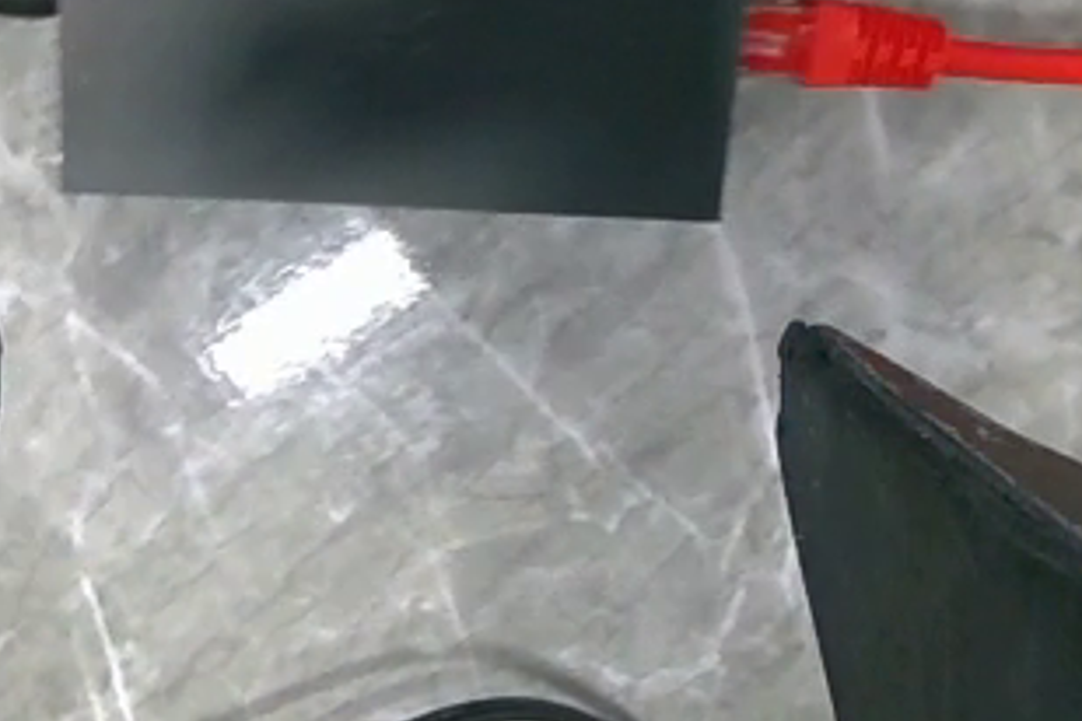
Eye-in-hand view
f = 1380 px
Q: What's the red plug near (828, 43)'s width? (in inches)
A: 0.5in.
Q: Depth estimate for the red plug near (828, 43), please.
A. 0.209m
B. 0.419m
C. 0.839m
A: A
